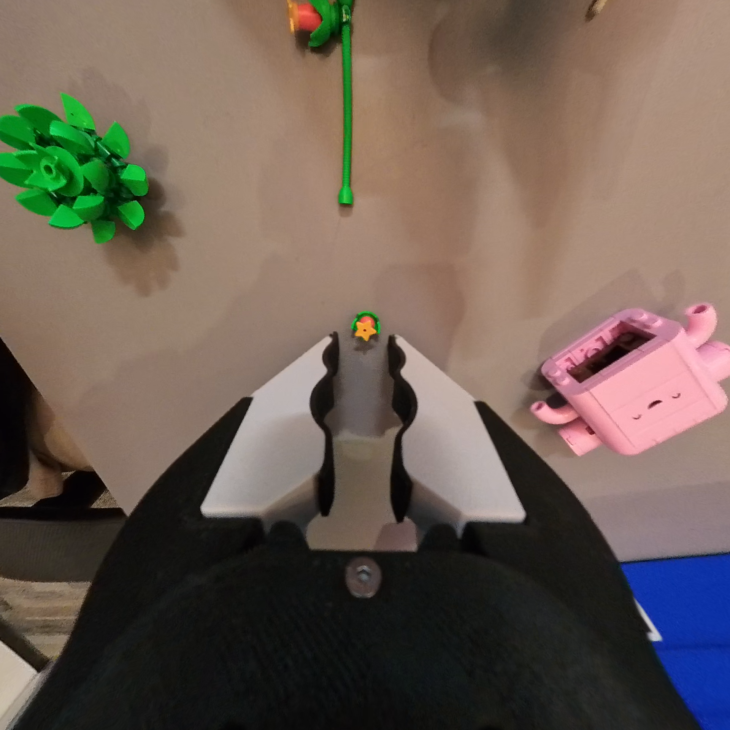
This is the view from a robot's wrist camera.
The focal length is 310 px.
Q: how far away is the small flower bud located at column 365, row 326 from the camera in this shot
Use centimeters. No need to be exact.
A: 14
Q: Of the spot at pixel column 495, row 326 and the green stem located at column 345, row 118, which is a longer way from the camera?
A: spot at pixel column 495, row 326
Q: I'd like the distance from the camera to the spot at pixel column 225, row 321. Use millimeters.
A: 167
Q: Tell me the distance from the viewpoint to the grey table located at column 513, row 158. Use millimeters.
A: 126
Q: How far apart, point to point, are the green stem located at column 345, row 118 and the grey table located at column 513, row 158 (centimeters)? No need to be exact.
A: 7
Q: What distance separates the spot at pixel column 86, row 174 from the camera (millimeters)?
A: 105
